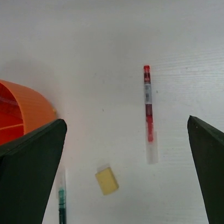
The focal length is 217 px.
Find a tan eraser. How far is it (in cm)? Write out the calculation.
Location: (106, 180)
Endpoints: (102, 170), (112, 192)
Apparent size = sqrt((112 - 102)^2 + (192 - 170)^2) = 24 px
True size: about 3.3 cm
Distance from the camera = focal length * true size / apparent size = 217 * 3.3 / 24 = 29.8 cm
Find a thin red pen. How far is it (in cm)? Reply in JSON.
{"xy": [147, 108], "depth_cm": 31.2}
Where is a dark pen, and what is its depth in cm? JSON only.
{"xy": [61, 200], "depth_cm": 32.1}
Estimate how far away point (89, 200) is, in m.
0.313
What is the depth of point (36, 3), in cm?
38.0
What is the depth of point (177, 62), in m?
0.315
